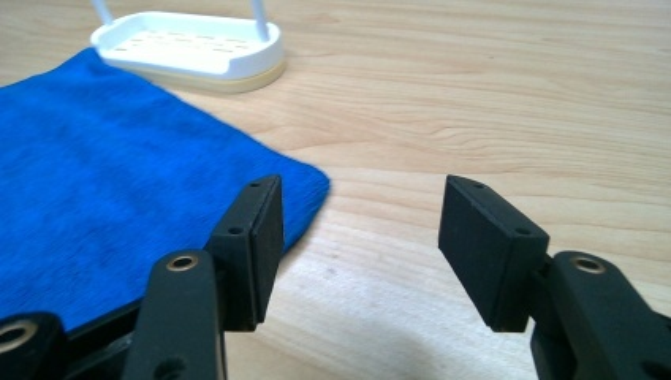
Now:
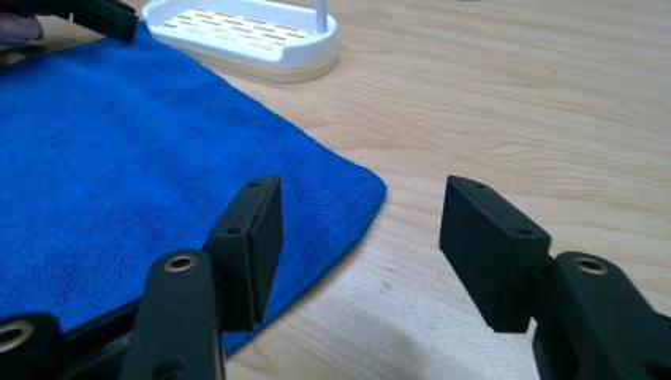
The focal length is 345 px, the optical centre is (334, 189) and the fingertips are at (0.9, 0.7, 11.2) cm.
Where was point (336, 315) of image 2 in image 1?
[282, 304]
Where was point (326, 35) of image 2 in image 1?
[270, 43]
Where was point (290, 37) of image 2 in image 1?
[237, 49]
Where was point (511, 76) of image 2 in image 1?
[450, 65]
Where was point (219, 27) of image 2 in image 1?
[169, 46]
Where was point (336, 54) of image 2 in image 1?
[283, 61]
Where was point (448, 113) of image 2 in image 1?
[390, 105]
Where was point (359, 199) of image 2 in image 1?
[301, 193]
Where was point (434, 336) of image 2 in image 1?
[375, 312]
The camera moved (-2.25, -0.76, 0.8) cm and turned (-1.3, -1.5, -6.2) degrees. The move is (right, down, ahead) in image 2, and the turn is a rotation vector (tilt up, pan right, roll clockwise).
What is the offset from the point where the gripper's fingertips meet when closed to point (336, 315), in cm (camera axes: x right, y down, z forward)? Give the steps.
Match in image 1: (282, 304)
Lens distortion: small
Corrected for the turn = (282, 304) rotated by (1.3, 1.5, 6.2) degrees = (280, 289)
Disparity in x = 280 - 336 = -56 px
Pixels from centre = 280 - 334 = -54 px
Depth = (focal length · move right - pixels from centre · move ahead) / disparity = (345 · (-2.25) - (-54) · 0.8) / (-56) = (-776.25 - (-43.2)) / (-56) = -733.05 / (-56) = 13.1 cm
Right of the camera = (x - centre x) · depth / focal length = (336 - 334) · 13.1 / 345 = 0.1 cm
Down from the camera = (y - centre y) · depth / focal length = (315 - 189) · 13.1 / 345 = 4.8 cm
Offset = (right, down, depth) - fingertips = (0.1, 4.8, 13.1) - (0.9, 0.7, 11.2) = (-0.8, 4.1, 1.9) cm
If I closed now, would that point be between the fingertips? no
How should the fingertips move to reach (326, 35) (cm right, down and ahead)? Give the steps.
Match in image 1: (270, 43)
Lens distortion: small
Corrected for the turn = (270, 43) rotated by (1.3, 1.5, 6.2) degrees = (295, 29)
Disparity in x = 295 - 326 = -31 px
Pixels from centre = 295 - 334 = -39 px
Depth = (focal length · move right - pixels from centre · move ahead) / disparity = (345 · (-2.25) - (-39) · 0.8) / (-31) = (-776.25 - (-31.2)) / (-31) = -745.05 / (-31) = 24.0 cm
Right of the camera = (x - centre x) · depth / focal length = (326 - 334) · 24.0 / 345 = -0.6 cm
Down from the camera = (y - centre y) · depth / focal length = (35 - 189) · 24.0 / 345 = -10.7 cm
Offset = (right, down, depth) - fingertips = (-0.6, -10.7, 24.0) - (0.9, 0.7, 11.2) = (-1.5, -11.4, 12.8) cm
If I closed now, would that point be between the fingertips? no
